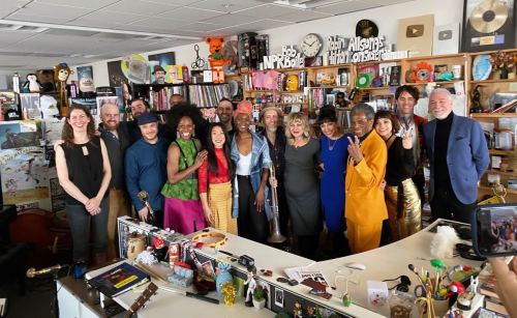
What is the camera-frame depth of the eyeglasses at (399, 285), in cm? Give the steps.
Edges: (383, 279), (410, 285)
Physical size across the line of sight: about 12.6 cm
Size in pixels = sqrt((410 - 383)^2 + (285 - 279)^2) = 28 px
Focal length: about 380 px
Distance = focal length * physical size / size in pixels = 380 * 12.6 / 28 = 171.0 cm
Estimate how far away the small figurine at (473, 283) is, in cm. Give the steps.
Edges: (474, 276), (472, 293)
Physical size across the line of sight: about 6.8 cm
Size in pixels = sqrt((474 - 472)^2 + (293 - 276)^2) = 17 px
Distance = focal length * physical size / size in pixels = 380 * 6.8 / 17 = 152.0 cm
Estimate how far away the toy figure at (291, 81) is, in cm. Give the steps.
Edges: (292, 74), (292, 91)
Physical size across the line of sight: about 25.7 cm
Size in pixels = 91 - 74 = 17 px
Distance = focal length * physical size / size in pixels = 380 * 25.7 / 17 = 574.5 cm
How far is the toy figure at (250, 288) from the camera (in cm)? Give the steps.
Edges: (253, 265), (246, 306)
Physical size across the line of sight: about 18.8 cm
Size in pixels = sqrt((253 - 246)^2 + (306 - 265)^2) = 42 px
Distance = focal length * physical size / size in pixels = 380 * 18.8 / 42 = 170.1 cm
